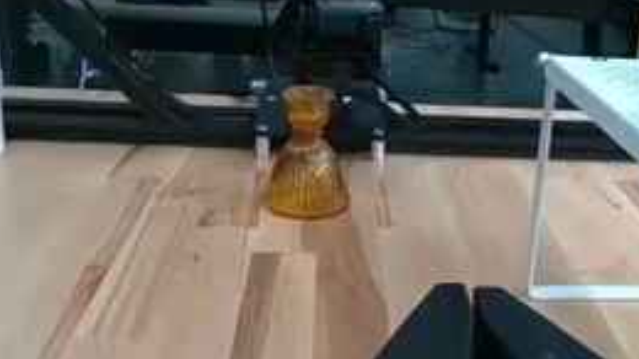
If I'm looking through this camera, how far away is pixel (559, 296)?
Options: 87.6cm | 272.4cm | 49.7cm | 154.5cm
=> 49.7cm
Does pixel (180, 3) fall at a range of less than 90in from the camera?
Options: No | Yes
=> Yes
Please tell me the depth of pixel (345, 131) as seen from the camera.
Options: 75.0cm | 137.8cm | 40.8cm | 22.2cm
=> 75.0cm
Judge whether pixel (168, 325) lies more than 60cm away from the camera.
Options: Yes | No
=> No
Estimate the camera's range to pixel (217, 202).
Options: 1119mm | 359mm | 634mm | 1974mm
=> 634mm
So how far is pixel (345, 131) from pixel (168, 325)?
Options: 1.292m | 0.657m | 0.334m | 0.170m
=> 0.334m
